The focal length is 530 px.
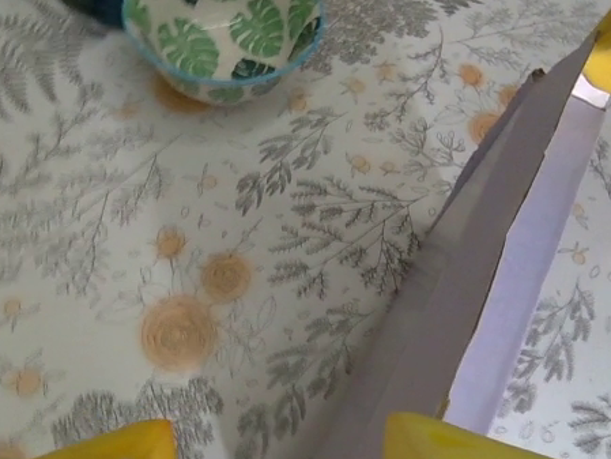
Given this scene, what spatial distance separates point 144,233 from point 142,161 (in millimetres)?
51

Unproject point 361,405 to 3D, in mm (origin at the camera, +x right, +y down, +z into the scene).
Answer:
(28, 89, 268)

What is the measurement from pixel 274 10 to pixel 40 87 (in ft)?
0.544

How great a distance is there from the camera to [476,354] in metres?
0.153

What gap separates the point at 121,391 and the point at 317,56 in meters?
0.270

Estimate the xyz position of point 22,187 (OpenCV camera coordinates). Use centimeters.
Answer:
(-16.8, -2.5, 30.4)

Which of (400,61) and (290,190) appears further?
(400,61)

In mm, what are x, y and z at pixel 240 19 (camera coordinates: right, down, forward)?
(-47, -148, 378)

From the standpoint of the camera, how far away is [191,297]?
0.950 feet

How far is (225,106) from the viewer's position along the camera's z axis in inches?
14.13

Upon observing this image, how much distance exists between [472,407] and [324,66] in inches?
11.70

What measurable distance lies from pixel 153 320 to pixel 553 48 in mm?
380

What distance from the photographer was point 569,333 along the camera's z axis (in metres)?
0.319

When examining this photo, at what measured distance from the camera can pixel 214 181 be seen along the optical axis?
1.079 ft

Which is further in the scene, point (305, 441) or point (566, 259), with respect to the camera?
point (566, 259)

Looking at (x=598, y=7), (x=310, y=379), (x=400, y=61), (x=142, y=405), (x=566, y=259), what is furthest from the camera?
(x=598, y=7)

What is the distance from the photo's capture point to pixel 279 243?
0.315 metres

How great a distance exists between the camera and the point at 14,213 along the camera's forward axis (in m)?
0.295

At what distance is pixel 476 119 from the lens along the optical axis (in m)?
0.391

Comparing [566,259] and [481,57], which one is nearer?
[566,259]

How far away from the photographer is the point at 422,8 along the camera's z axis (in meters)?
0.442

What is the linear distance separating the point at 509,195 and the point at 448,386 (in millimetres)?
67

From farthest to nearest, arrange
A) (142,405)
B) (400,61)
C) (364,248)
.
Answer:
(400,61) → (364,248) → (142,405)
